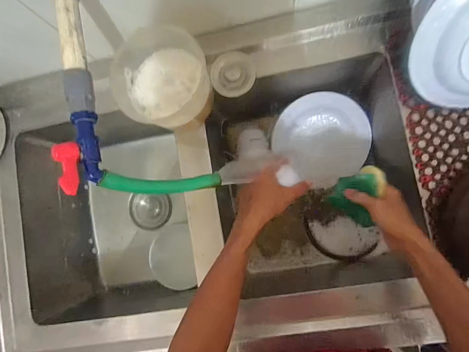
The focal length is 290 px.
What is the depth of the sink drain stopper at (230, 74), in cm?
54.8
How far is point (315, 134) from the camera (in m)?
0.71
